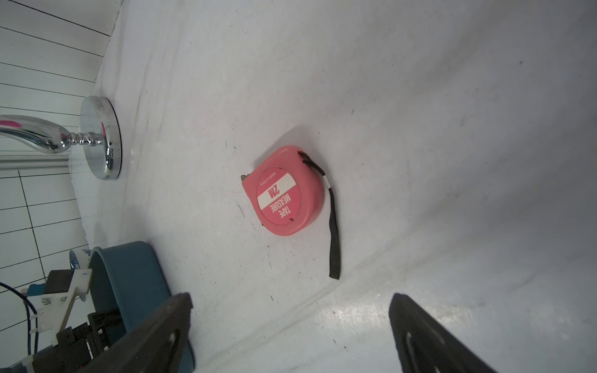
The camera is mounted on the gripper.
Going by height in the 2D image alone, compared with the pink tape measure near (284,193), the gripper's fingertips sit lower.
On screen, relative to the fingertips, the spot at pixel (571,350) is lower.
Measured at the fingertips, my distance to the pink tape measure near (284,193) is 74 mm.
